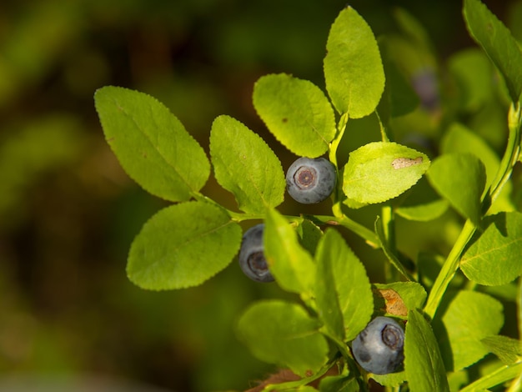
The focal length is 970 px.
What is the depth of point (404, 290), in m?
0.130
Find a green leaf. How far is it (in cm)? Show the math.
Pixel: (152, 143)
Edge pixels: (100, 88), (196, 192)
Size in the image = √((196 - 100)² + (192 - 88)²) = 142 px
Real size ≈ 2.0 cm
Depth = focal length × real size / size in the image = 970 × 2.0 / 142 = 13.7 cm
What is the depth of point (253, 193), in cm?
13.8
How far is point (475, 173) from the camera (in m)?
0.132
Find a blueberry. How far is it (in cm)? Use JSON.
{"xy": [379, 346], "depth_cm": 12.7}
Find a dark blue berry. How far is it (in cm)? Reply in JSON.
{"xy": [254, 255], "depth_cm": 14.3}
